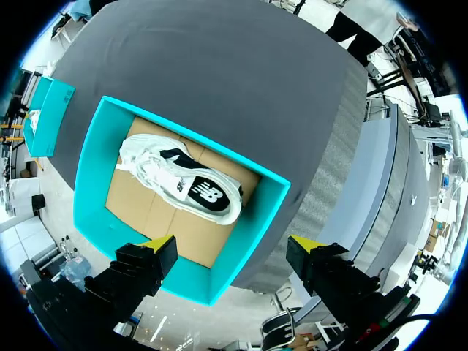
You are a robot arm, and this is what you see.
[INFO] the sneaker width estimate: 3.5 in.
